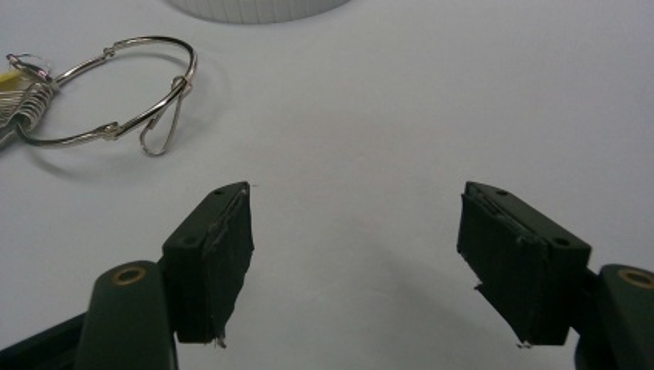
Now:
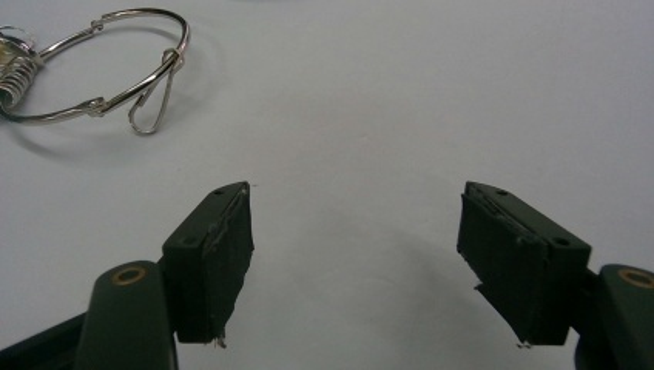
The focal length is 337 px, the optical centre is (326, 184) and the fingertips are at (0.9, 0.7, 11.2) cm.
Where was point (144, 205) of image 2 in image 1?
[154, 223]
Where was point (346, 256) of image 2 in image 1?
[345, 265]
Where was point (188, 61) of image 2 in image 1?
[195, 86]
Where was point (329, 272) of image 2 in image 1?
[328, 279]
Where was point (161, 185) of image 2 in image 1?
[170, 204]
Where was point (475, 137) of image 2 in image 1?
[469, 153]
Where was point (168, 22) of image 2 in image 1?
[177, 49]
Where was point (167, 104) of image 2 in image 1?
[176, 126]
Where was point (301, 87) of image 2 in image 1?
[302, 108]
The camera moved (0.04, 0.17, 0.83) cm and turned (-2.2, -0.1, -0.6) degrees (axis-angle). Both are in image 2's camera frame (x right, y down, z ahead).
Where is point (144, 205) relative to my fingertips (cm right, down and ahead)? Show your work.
In image 1: (154, 223)
Lens distortion: small
Without the rotation = (154, 223) rotated by (2.2, 0.1, 0.6) degrees = (155, 208)
Disparity in x = 155 - 144 = 11 px
Pixels from centre = 155 - 326 = -171 px
Depth = (focal length × move right - pixels from centre × move ahead) / disparity = (337 × 0.04 - (-171) × 0.83) / 11 = (13.48 - (-141.93)) / 11 = 155.41 / 11 = 14.1 cm
Right of the camera = (x - centre x) × depth / focal length = (144 - 326) × 14.1 / 337 = -7.6 cm
Down from the camera = (y - centre y) × depth / focal length = (205 - 184) × 14.1 / 337 = 0.9 cm
Offset = (right, down, depth) - fingertips = (-7.6, 0.9, 14.1) - (0.9, 0.7, 11.2) = (-8.5, 0.2, 2.9) cm
Between the fingers? no
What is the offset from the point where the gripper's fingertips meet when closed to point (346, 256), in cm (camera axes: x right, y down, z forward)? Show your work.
In image 1: (345, 265)
Lens distortion: small
Without the rotation = (345, 265) rotated by (2.2, 0.1, 0.6) degrees = (345, 252)
Disparity in y = 252 - 256 = -4 px, too small to triangulate
Depth ≈ 12.2 cm
Right of the camera = (x - centre x) × depth / focal length = (346 - 326) × 12.2 / 337 = 0.7 cm
Down from the camera = (y - centre y) × depth / focal length = (256 - 184) × 12.2 / 337 = 2.6 cm
Offset = (right, down, depth) - fingertips = (0.7, 2.6, 12.2) - (0.9, 0.7, 11.2) = (-0.2, 1.9, 1.0) cm
Between the fingers? no
